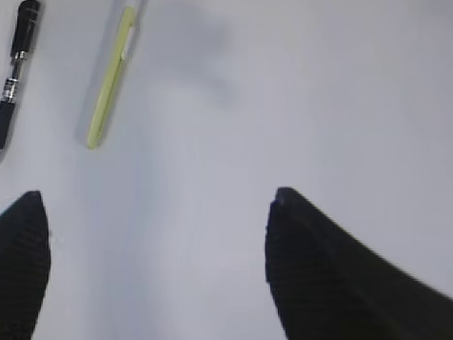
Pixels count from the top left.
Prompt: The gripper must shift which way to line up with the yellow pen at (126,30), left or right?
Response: Left, judging by the image.

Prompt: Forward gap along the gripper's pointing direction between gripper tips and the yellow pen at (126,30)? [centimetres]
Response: The yellow pen at (126,30) is 25.8 centimetres ahead.

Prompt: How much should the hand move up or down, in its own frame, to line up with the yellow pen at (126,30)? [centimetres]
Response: You'd move 2.5 centimetres down.

